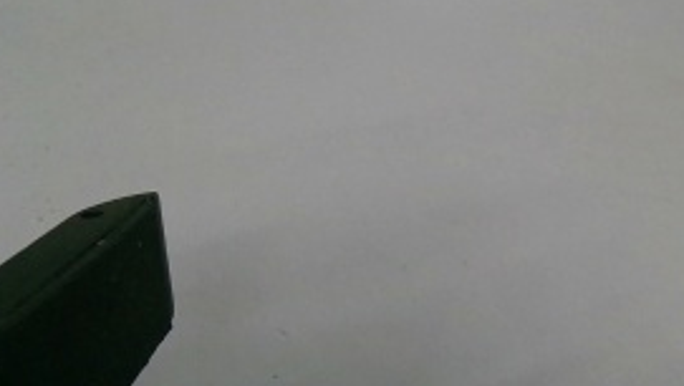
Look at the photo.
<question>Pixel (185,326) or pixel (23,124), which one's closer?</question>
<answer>Pixel (185,326).</answer>
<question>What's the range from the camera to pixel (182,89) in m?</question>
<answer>Approx. 0.17 m.</answer>
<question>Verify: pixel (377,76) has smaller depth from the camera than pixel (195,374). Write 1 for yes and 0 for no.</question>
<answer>0</answer>
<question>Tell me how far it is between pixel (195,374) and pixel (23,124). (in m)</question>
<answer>Approx. 0.09 m.</answer>
